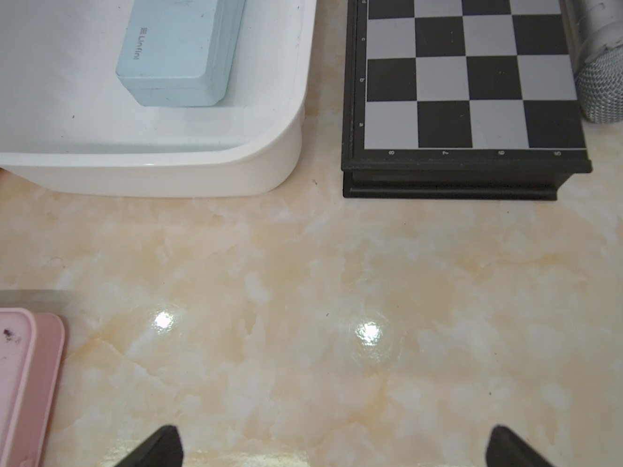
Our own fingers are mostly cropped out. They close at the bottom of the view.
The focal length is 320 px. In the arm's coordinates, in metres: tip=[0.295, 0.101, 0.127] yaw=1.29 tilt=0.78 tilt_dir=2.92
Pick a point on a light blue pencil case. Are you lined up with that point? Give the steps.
Light blue pencil case: pixel (174, 63)
Spot straight below the gripper: (348, 413)
Offset right in the image ~ -0.118 m
Offset up in the image ~ 0.213 m
Image right, in the arm's axes = (cos(yaw), sin(yaw)) = (cos(1.29), sin(1.29)) = (0.277, 0.961)
Image up, in the arm's axes = (-sin(yaw), cos(yaw)) = (-0.961, 0.277)
Move = offset right * image right + offset up * image up = -0.118 * (0.277, 0.961) + 0.213 * (-0.961, 0.277) = (-0.237, -0.054) m
New position = tip + move = (0.295, 0.101) + (-0.237, -0.054) = (0.058, 0.047) m
Length of the move = sqrt((-0.237)**2 + (-0.054)**2) = 0.243 m
Lined up (within 0.02 m)? 0.243 >= 0.02, so no
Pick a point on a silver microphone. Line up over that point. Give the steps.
Silver microphone: pixel (615, 51)
Spot straight below the gripper: (348, 413)
Offset right in the image ~ 0.186 m
Offset up in the image ~ 0.219 m
Image right, in the arm's axes = (cos(yaw), sin(yaw)) = (cos(1.29), sin(1.29)) = (0.277, 0.961)
Image up, in the arm's axes = (-sin(yaw), cos(yaw)) = (-0.961, 0.277)
Move = offset right * image right + offset up * image up = 0.186 * (0.277, 0.961) + 0.219 * (-0.961, 0.277) = (-0.159, 0.239) m
New position = tip + move = (0.295, 0.101) + (-0.159, 0.239) = (0.136, 0.340) m
Length of the move = sqrt((-0.159)**2 + 0.239**2) = 0.287 m
Lined up before the move (within 0.02 m)? 0.287 >= 0.02, so no
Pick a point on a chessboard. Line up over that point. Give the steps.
Chessboard: pixel (462, 112)
Spot straight below the gripper: (348, 413)
Offset right in the image ~ 0.081 m
Offset up in the image ~ 0.184 m
Image right, in the arm's axes = (cos(yaw), sin(yaw)) = (cos(1.29), sin(1.29)) = (0.277, 0.961)
Image up, in the arm's axes = (-sin(yaw), cos(yaw)) = (-0.961, 0.277)
Move = offset right * image right + offset up * image up = 0.081 * (0.277, 0.961) + 0.184 * (-0.961, 0.277) = (-0.154, 0.129) m
New position = tip + move = (0.295, 0.101) + (-0.154, 0.129) = (0.141, 0.230) m
Length of the move = sqrt((-0.154)**2 + 0.129**2) = 0.201 m
Lined up before the move (within 0.02 m)? 0.201 >= 0.02, so no
